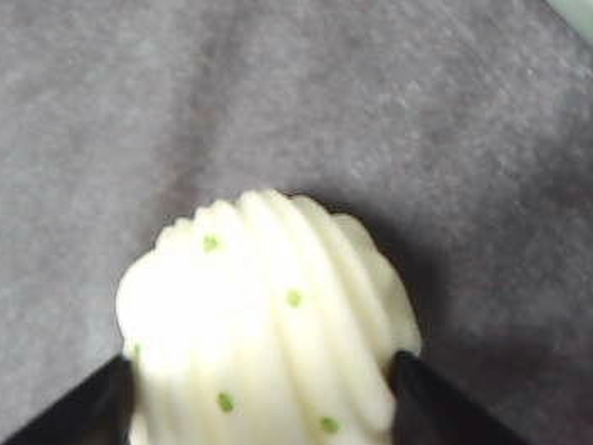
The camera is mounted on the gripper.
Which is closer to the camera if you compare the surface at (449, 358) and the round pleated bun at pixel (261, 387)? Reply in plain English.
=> The round pleated bun at pixel (261, 387) is the nearer one.
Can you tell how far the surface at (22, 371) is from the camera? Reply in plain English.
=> The depth is 14.9 cm.
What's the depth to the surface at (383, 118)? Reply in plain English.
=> The surface at (383, 118) sits about 14.9 cm away.
